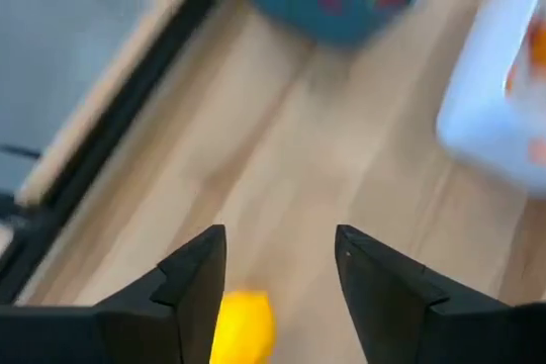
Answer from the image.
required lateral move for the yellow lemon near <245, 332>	left
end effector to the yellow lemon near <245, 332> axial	69 mm
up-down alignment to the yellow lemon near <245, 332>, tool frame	106 mm down
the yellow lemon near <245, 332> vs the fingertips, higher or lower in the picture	lower
